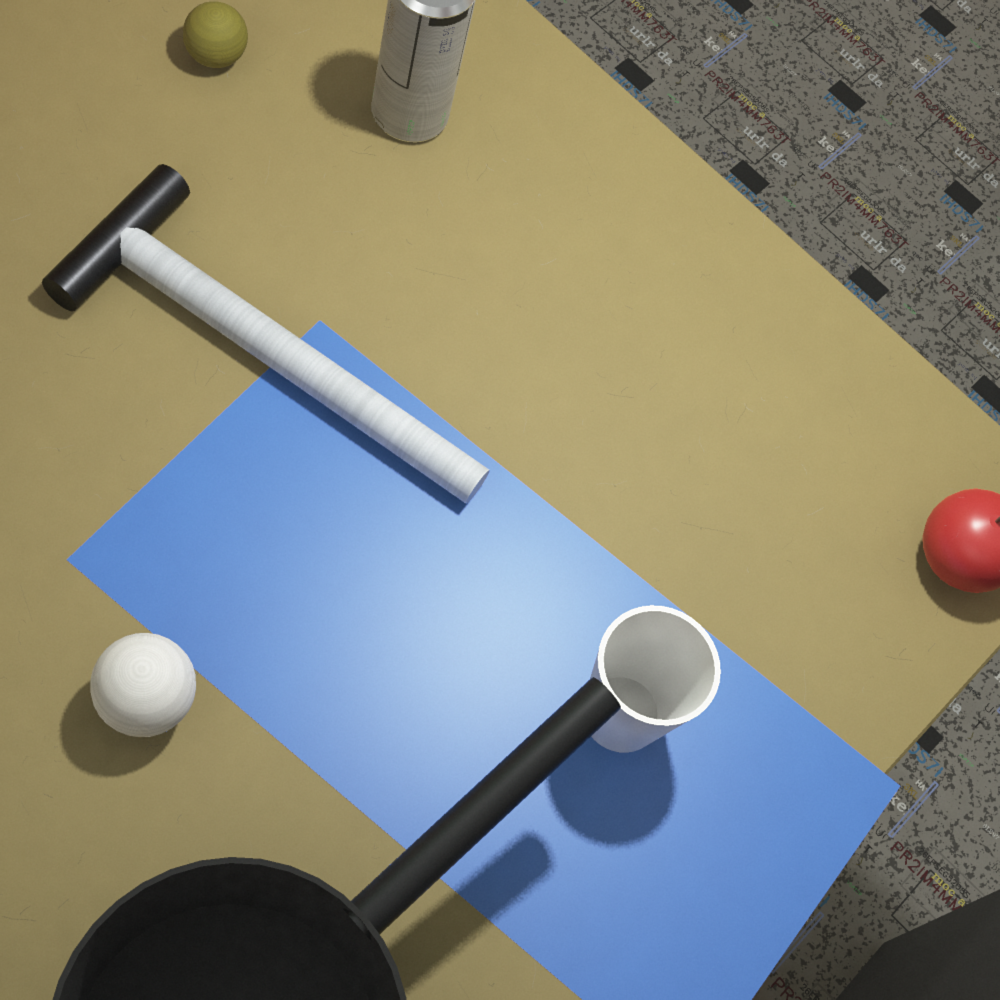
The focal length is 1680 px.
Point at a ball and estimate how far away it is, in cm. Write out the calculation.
Location: (215, 34)
Edges: (183, 34), (247, 34)
Apparent span = 247 - 183 = 64 px
Physical span ≈ 4.1 cm
Distance = focal length * physical span / apparent span = 1680 * 4.1 / 64 = 107.6 cm
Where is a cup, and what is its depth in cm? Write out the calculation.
Location: (654, 675)
Edges: (653, 606), (656, 739)
Apparent span = sqrt((656 - 653)^2 + (739 - 606)^2) = 133 px
Physical span ≈ 7.3 cm
Distance = focal length * physical span / apparent span = 1680 * 7.3 / 133 = 92.2 cm
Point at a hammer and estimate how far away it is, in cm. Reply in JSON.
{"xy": [247, 327], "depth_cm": 102.6}
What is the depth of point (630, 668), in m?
0.984
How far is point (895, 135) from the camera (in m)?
2.257
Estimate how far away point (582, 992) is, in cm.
91.9
